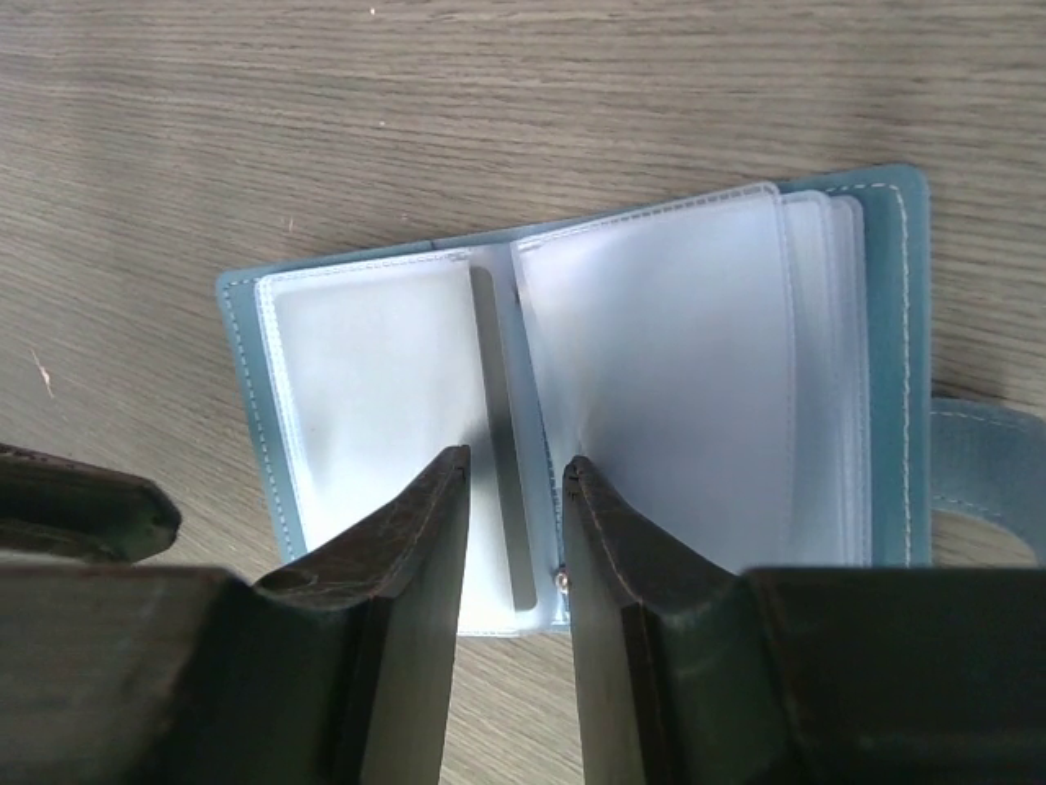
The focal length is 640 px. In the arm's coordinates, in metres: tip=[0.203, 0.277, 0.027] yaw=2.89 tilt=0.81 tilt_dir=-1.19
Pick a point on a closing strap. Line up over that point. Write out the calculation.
Closing strap: at (986, 448)
Spot straight below the gripper: (519, 465)
Gap right in the picture ≈ 0.089 m
Gap up in the picture ≈ 0.018 m
Picture right, in the arm's axes = (cos(yaw), sin(yaw)) = (cos(2.89), sin(2.89)) = (-0.969, 0.249)
Picture up, in the arm's axes = (-sin(yaw), cos(yaw)) = (-0.249, -0.969)
Move = gap right * picture right + gap up * picture up = 0.089 * (-0.969, 0.249) + 0.018 * (-0.249, -0.969) = (-0.091, 0.005) m
Goal = tip + move = (0.203, 0.277) + (-0.091, 0.005) = (0.112, 0.282) m
Length of the move = sqrt((-0.091)^2 + 0.005^2) = 0.091 m
Lined up before moving (within 0.02 m)? 0.091 >= 0.02, so no
